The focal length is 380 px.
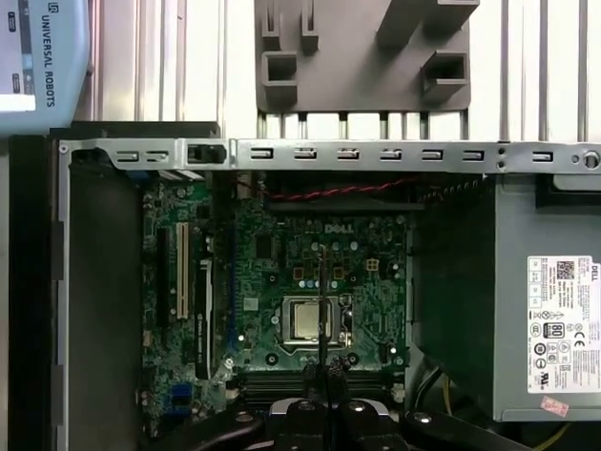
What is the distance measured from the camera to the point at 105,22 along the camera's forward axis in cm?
36.5

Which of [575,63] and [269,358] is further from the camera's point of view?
[575,63]

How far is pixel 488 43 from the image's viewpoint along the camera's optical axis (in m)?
0.372

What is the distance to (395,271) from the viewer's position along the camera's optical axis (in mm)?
351

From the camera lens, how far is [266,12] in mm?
339

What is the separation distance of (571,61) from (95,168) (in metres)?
0.437

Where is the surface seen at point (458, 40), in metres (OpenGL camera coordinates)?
(0.153, 0.180, -0.367)

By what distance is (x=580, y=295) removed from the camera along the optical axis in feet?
0.690

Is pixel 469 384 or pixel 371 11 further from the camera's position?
pixel 371 11

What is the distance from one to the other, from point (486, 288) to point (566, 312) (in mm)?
44

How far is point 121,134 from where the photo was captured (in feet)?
0.708

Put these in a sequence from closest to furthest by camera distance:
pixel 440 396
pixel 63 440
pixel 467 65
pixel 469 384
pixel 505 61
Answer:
pixel 63 440, pixel 469 384, pixel 467 65, pixel 440 396, pixel 505 61

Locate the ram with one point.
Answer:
(323, 303)

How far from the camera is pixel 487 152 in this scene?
0.197 meters

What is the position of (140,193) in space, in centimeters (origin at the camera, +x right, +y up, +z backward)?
(-14.6, 3.0, -34.6)

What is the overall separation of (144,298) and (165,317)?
0.026 m

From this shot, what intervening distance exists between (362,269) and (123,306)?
206mm

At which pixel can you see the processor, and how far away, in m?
(309, 319), 0.344 m

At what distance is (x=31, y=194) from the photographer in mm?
192
